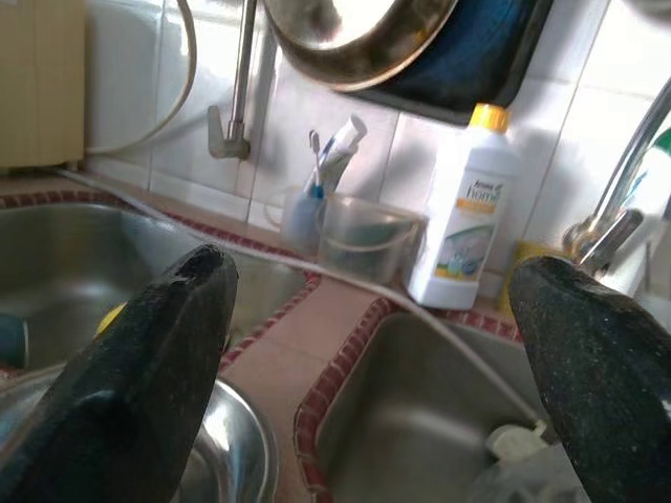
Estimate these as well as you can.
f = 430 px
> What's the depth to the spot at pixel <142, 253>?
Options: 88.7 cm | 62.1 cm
62.1 cm
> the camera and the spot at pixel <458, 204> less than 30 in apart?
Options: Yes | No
Yes
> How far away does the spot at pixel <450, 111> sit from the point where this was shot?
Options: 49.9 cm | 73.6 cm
49.9 cm
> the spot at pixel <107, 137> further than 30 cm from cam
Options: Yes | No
Yes
